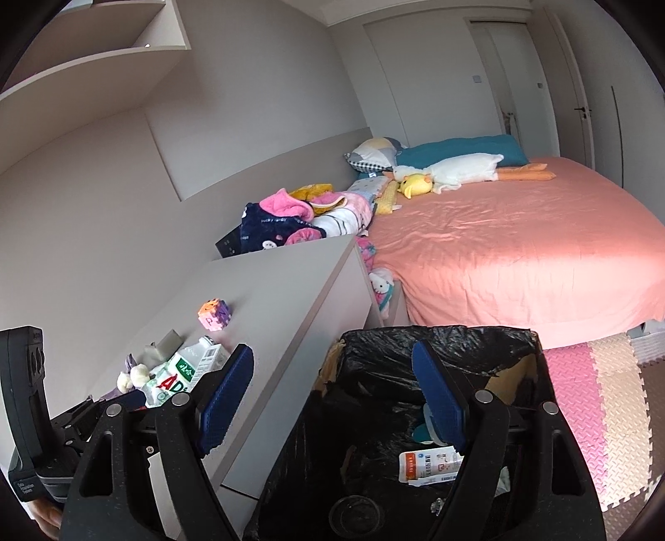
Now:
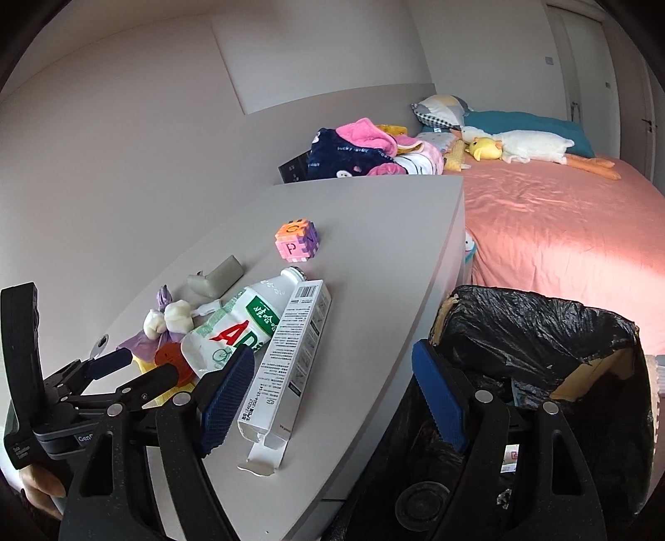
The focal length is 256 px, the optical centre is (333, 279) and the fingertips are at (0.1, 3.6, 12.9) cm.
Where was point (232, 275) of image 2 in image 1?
[174, 344]
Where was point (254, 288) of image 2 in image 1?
[180, 353]
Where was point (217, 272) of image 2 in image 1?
[163, 342]
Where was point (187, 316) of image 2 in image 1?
[146, 375]
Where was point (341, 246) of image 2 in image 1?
[245, 315]
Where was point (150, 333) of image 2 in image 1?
[122, 389]
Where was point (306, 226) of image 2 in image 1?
[217, 304]
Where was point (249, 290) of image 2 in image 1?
[177, 354]
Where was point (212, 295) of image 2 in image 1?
[161, 359]
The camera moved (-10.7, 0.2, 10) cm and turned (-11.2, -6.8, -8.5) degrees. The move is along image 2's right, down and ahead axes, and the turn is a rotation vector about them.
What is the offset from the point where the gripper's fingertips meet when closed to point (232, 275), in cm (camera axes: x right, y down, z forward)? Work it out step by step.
In image 1: (174, 344)
Lens distortion: too large to triangulate
Depth ≈ 31.4 cm
Right of the camera ≈ -13.1 cm
Down from the camera ≈ -0.5 cm
Offset = (right, down, depth) - fingertips = (-13.1, -0.5, 31.4) - (0.1, 3.6, 12.9) = (-13.2, -4.1, 18.5) cm
Between the fingers? no
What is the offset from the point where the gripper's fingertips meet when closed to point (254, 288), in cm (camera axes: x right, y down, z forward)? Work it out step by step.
In image 1: (180, 353)
Lens distortion: too large to triangulate
Depth ≈ 22.4 cm
Right of the camera ≈ -7.2 cm
Down from the camera ≈ 0.8 cm
Offset = (right, down, depth) - fingertips = (-7.2, 0.8, 22.4) - (0.1, 3.6, 12.9) = (-7.3, -2.8, 9.5) cm
Between the fingers? no
